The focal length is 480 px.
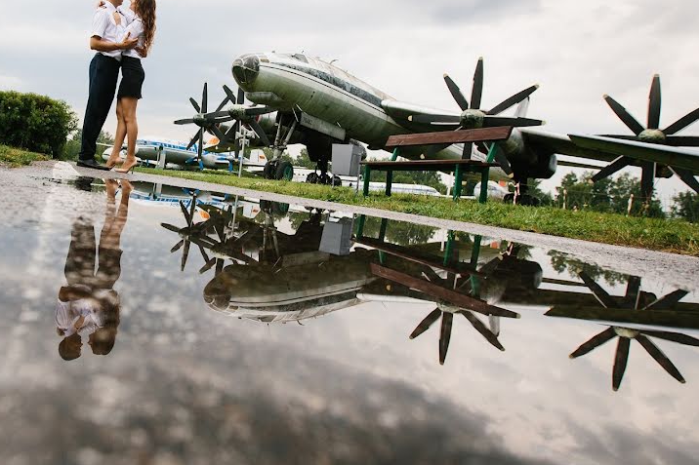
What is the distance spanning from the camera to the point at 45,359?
2.05ft

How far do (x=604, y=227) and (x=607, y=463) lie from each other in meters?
6.19

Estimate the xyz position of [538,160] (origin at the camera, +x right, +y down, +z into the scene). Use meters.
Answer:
(6.63, -2.53, 16.30)

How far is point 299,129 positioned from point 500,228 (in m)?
12.4

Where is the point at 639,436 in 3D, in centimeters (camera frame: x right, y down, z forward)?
(43, 30, 67)

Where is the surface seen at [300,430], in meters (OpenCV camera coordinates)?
(-0.06, 0.23, 0.56)

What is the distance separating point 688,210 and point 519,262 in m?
70.8

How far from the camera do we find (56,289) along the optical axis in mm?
960

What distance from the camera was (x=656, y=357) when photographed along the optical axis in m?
1.07

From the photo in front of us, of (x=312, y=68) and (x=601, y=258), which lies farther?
(x=312, y=68)

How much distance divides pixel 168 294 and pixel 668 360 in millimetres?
1139

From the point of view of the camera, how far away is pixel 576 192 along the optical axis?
55670mm

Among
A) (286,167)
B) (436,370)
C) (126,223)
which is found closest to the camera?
(436,370)

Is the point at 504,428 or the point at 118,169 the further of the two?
the point at 118,169

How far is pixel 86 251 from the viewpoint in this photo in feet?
4.56

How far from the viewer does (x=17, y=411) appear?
49 centimetres

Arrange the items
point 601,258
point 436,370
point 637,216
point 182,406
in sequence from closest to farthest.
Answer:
1. point 182,406
2. point 436,370
3. point 601,258
4. point 637,216

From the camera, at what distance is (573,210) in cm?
949

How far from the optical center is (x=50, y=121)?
1889 cm

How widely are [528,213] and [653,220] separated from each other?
2.22 m

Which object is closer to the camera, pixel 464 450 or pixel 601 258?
pixel 464 450

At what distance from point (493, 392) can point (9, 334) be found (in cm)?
72

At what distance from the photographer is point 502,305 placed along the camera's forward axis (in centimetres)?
151
